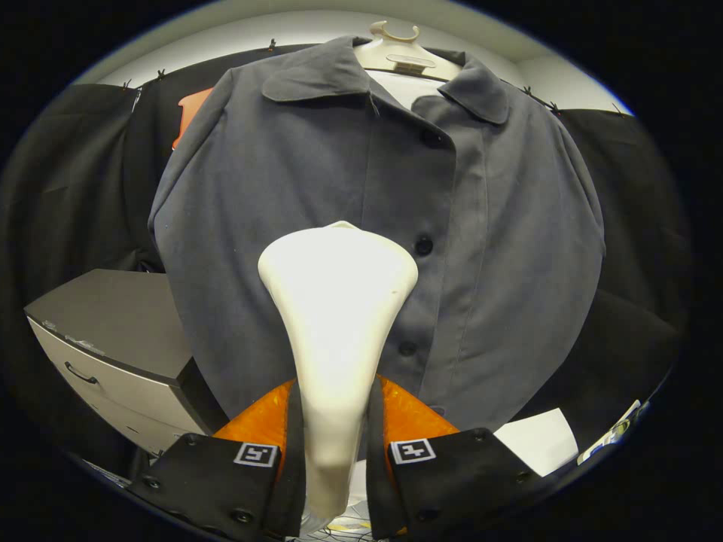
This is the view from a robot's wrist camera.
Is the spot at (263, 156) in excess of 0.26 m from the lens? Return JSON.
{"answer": false}
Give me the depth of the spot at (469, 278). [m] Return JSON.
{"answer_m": 0.19}
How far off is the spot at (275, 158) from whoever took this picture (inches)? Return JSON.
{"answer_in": 7}
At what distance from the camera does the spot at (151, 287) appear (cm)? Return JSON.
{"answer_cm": 37}
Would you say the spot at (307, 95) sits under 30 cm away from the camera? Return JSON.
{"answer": true}
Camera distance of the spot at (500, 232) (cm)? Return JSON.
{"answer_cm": 19}
